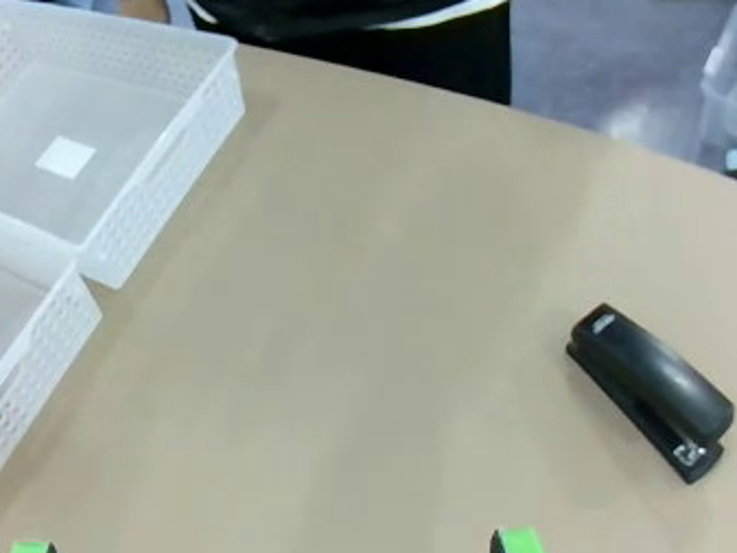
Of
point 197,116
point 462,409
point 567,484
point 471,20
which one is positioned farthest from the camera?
point 471,20

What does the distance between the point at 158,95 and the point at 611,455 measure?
0.48m

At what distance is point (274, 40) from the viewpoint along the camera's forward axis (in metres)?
0.77

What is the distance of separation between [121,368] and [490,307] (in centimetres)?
26.1

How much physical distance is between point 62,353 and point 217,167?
0.643ft

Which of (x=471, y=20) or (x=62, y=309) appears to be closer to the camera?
(x=62, y=309)

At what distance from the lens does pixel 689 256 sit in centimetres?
53.1

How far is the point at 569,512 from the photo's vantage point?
1.485ft

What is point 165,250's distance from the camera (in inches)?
23.30

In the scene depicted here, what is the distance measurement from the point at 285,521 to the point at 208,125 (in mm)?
309

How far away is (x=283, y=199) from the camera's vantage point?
601 millimetres

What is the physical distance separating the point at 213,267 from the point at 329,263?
8.7cm

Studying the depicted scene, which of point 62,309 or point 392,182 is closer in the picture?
point 62,309

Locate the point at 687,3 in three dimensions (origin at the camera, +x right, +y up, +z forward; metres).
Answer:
(0.884, 0.746, 1.977)

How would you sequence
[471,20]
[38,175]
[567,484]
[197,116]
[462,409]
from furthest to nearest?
[471,20], [38,175], [197,116], [462,409], [567,484]

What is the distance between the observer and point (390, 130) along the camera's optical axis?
0.62 m

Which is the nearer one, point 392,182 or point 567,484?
point 567,484

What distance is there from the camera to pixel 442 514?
0.46 meters

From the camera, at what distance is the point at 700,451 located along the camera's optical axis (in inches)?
17.78

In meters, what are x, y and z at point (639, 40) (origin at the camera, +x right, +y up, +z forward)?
(0.709, 0.610, 1.925)

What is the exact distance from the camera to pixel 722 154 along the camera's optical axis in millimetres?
1705

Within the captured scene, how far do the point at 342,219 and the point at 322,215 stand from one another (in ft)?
0.05

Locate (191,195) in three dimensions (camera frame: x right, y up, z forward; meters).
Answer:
(-0.139, 0.065, 0.617)
